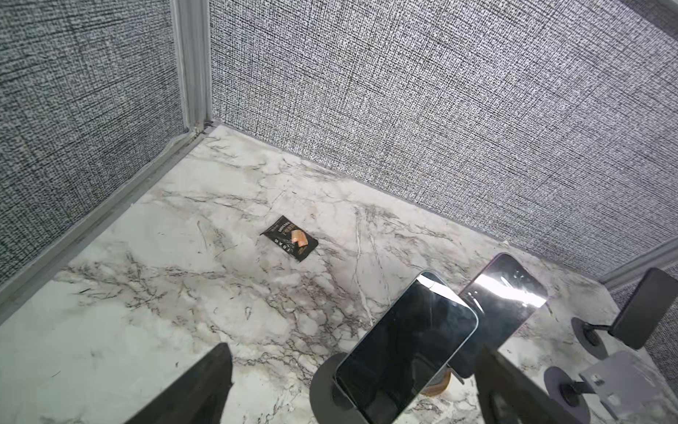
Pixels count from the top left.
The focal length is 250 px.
depth at point (x=90, y=35) (mm) = 312
depth at point (x=316, y=161) (mm) = 590
depth at point (x=317, y=242) (mm) = 419
